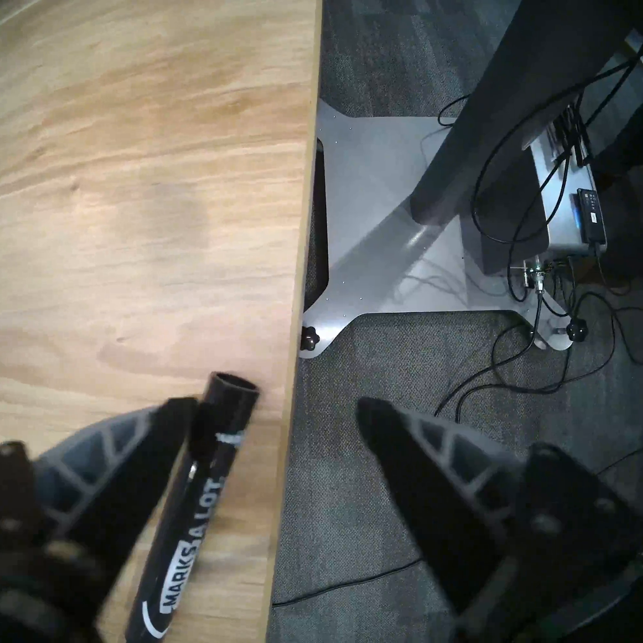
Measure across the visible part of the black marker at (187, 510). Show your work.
Real span ≈ 1.6 cm
Opposite edges: (166, 503), (210, 519)
Span in the image = √((210 − 166)² + (519 − 503)²) = 47 px
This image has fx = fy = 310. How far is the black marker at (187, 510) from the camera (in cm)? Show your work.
Depth = focal length × real span / span in the image = 310 × 1.6 / 47 = 10.6 cm
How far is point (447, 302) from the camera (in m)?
0.750
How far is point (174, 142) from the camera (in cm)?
13.4
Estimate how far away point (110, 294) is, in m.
0.131
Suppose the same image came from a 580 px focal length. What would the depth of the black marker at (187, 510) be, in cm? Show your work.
Depth = focal length × real span / span in the image = 580 × 1.6 / 47 = 19.7 cm
